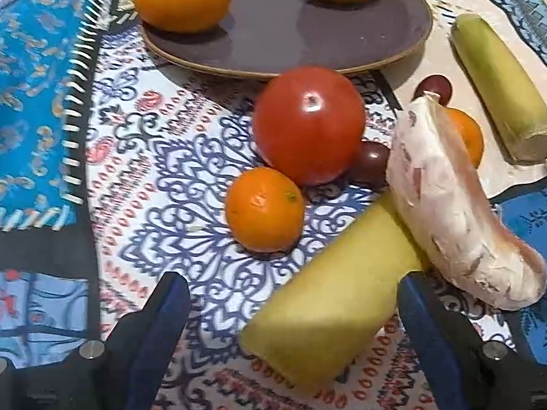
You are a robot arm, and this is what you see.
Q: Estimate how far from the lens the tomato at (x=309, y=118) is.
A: Looks like 0.133 metres.
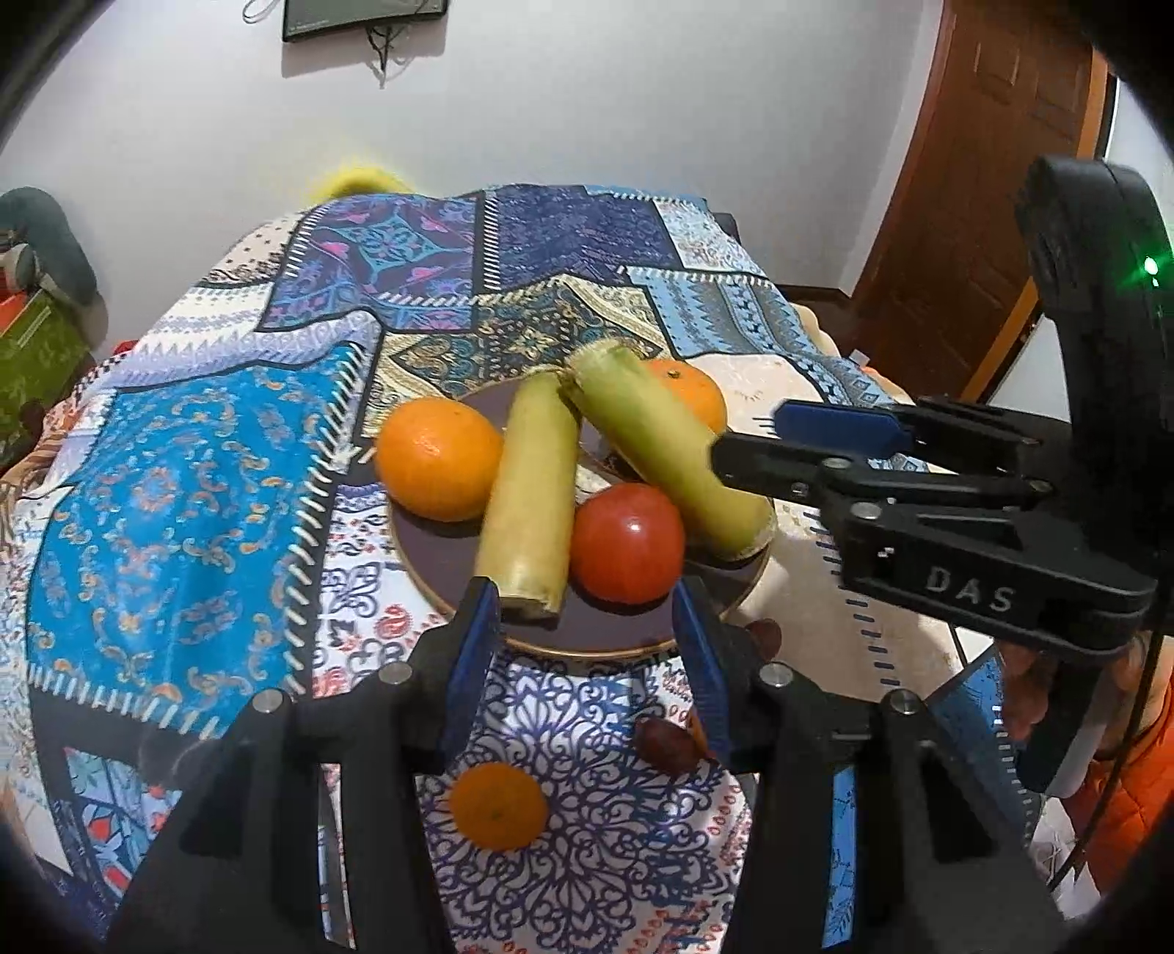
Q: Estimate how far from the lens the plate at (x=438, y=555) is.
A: Looks like 0.187 metres.
